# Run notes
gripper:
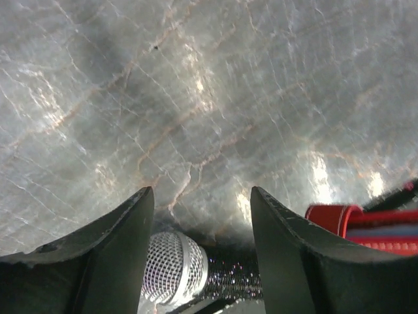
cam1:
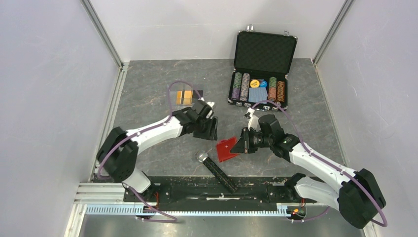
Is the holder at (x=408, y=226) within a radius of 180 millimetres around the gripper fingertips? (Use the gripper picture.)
Yes
